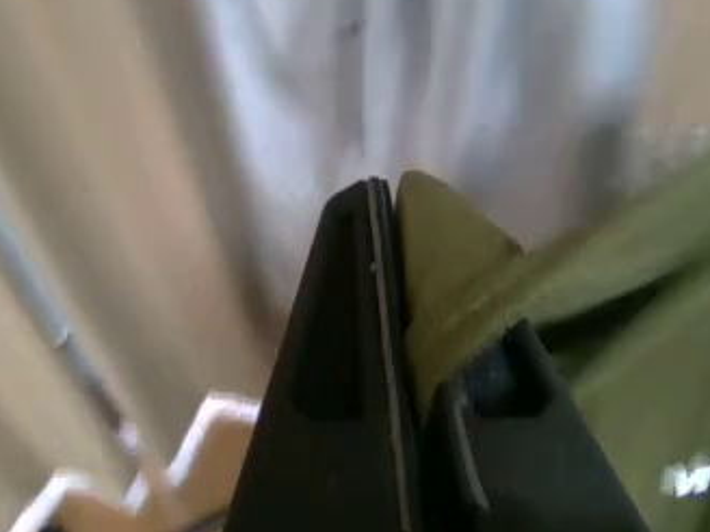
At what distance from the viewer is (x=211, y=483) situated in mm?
1154

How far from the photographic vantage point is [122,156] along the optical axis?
0.77 m

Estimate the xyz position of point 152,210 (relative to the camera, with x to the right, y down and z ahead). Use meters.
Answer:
(-0.245, -0.067, 0.841)

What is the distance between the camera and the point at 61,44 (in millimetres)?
656

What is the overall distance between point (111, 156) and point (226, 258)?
0.740 feet

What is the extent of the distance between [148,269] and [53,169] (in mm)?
215

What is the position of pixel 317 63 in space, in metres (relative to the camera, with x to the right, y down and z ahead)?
(-0.032, -0.168, 0.578)

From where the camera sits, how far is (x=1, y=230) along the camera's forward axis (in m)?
0.73

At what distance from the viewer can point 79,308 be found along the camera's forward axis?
0.85 metres

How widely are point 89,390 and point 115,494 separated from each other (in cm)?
26.3

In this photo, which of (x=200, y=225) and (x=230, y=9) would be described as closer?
(x=230, y=9)

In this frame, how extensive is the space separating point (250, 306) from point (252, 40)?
0.50m

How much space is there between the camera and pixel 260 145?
0.70 meters

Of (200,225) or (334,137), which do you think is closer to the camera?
(334,137)

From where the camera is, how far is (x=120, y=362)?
0.97 meters

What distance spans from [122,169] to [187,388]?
0.46m

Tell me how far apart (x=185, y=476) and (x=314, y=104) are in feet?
2.54

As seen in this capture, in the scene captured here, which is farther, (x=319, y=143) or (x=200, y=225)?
(x=200, y=225)

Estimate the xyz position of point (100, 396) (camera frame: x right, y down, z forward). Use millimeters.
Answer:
(-363, 186, 997)

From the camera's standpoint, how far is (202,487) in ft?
3.77

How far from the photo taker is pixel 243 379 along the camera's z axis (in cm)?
117.9
